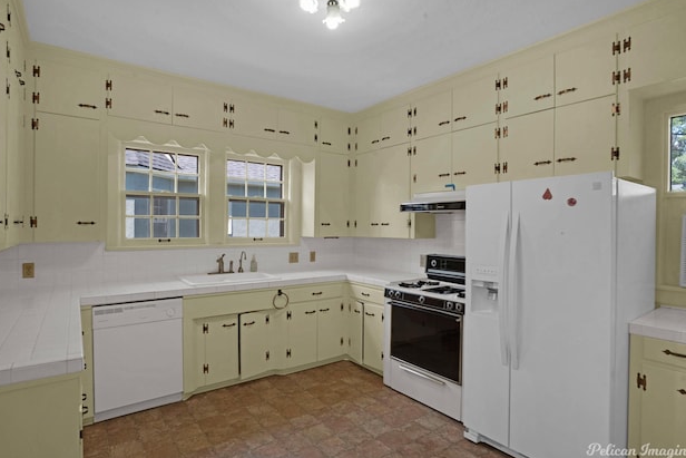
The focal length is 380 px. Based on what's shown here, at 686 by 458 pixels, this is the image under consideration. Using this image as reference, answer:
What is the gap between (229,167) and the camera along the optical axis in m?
4.04

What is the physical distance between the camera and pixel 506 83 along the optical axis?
2.97 meters

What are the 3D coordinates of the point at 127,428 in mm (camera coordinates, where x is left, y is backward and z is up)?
(1501, -2677, -1386)

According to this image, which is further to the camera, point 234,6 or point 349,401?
point 349,401

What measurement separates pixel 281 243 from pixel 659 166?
11.0 feet

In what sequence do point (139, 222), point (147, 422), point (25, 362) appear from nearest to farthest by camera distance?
point (25, 362)
point (147, 422)
point (139, 222)

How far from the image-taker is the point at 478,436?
2.58 meters

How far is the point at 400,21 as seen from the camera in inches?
95.7

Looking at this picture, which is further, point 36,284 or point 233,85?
point 233,85

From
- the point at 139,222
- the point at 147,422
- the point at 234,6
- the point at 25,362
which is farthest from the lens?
the point at 139,222

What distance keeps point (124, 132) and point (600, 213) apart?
135 inches

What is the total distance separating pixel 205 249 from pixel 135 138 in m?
1.18

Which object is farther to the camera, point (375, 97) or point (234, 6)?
point (375, 97)

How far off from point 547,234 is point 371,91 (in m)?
2.25

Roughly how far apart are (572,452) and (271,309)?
7.95 ft

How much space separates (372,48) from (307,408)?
2777 millimetres

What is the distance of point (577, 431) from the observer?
2.10 m

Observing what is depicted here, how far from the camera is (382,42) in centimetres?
273

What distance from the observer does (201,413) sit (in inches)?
114

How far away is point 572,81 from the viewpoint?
260cm

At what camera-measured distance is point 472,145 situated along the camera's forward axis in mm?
3223

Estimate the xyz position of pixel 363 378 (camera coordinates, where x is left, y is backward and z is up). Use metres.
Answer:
(-0.19, -3.60, -1.39)

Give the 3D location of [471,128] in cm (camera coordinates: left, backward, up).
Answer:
(-108, -323, 84)
